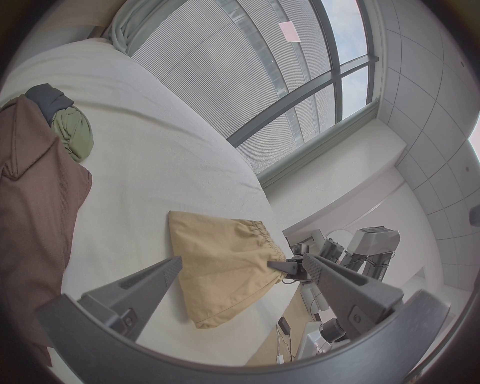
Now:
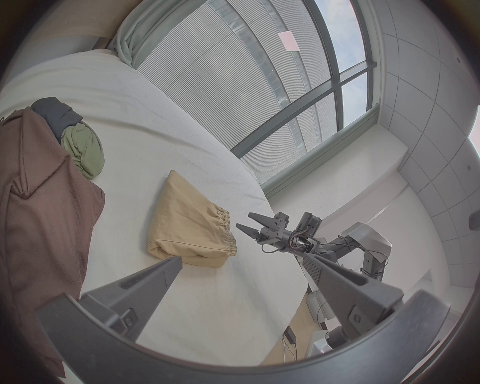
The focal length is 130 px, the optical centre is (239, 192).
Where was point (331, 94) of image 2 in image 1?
[331, 85]
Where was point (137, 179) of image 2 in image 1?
[126, 162]
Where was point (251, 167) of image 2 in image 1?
[247, 157]
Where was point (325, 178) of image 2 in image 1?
[321, 171]
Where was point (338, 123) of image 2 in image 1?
[337, 115]
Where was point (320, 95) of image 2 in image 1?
[319, 86]
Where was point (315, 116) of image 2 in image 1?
[315, 109]
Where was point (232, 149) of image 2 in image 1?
[228, 138]
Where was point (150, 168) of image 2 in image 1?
[140, 152]
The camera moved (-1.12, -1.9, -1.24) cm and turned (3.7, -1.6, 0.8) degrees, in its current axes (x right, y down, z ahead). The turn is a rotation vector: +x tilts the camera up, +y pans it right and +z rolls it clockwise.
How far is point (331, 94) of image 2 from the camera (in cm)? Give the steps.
In image 1: (331, 85)
Lens distortion: too large to triangulate
Estimated depth ≈ 119.4 cm
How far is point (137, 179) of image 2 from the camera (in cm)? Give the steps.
In image 1: (126, 162)
Lens distortion: too large to triangulate
Estimated depth ≈ 27.3 cm
